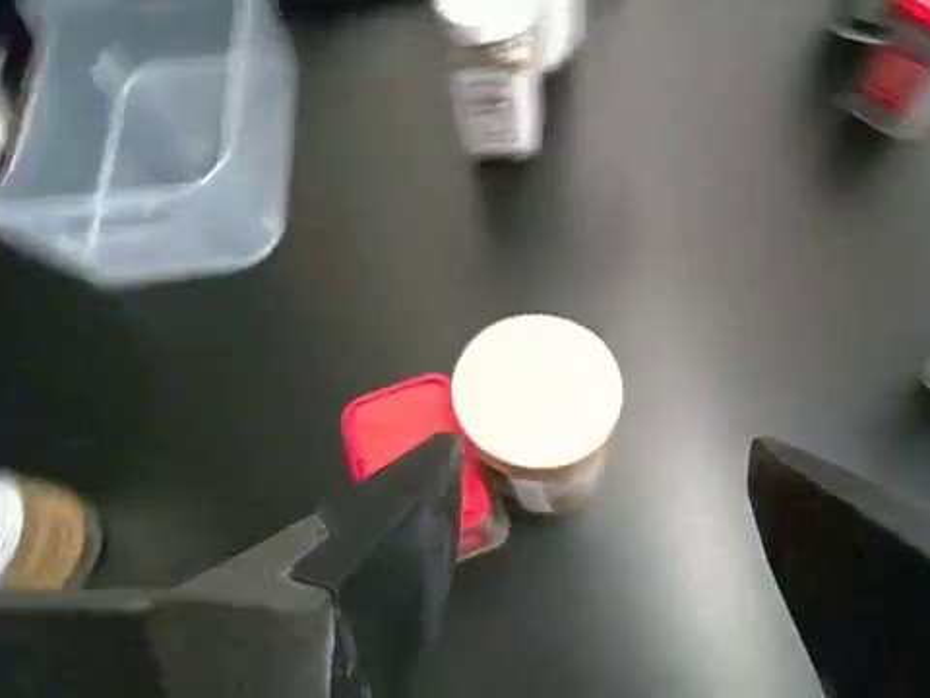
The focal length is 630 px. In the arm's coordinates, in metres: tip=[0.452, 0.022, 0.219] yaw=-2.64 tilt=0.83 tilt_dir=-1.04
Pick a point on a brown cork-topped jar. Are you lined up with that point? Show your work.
Brown cork-topped jar: pixel (10, 526)
Spot straight below the gripper: (588, 589)
Gap right in the image ≈ -0.245 m
Gap up in the image ≈ 0.018 m
Image right, in the arm's axes = (cos(yaw), sin(yaw)) = (cos(-2.64), sin(-2.64)) = (-0.877, -0.481)
Image up, in the arm's axes = (-sin(yaw), cos(yaw)) = (0.481, -0.877)
Move = gap right × image right + gap up × image up = -0.245 × (-0.877, -0.481) + 0.018 × (0.481, -0.877) = (0.224, 0.102) m
Target = tip + move = (0.452, 0.022) + (0.224, 0.102) = (0.676, 0.124) m
Distance to move = √(0.224² + 0.102²) = 0.246 m
Lined up (within 0.02 m)? 0.246 ≥ 0.02, so no
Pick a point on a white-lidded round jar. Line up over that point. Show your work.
White-lidded round jar: pixel (510, 134)
Spot straight below the gripper: (588, 589)
Gap right in the image ≈ -0.042 m
Gap up in the image ≈ 0.266 m
Image right, in the arm's axes = (cos(yaw), sin(yaw)) = (cos(-2.64), sin(-2.64)) = (-0.877, -0.481)
Image up, in the arm's axes = (-sin(yaw), cos(yaw)) = (0.481, -0.877)
Move = gap right × image right + gap up × image up = -0.042 × (-0.877, -0.481) + 0.266 × (0.481, -0.877) = (0.165, -0.213) m
Target = tip + move = (0.452, 0.022) + (0.165, -0.213) = (0.617, -0.191) m
Distance to move = √(0.165² + (-0.213)²) = 0.269 m
Lined up before the move (within 0.02 m)? 0.269 ≥ 0.02, so no
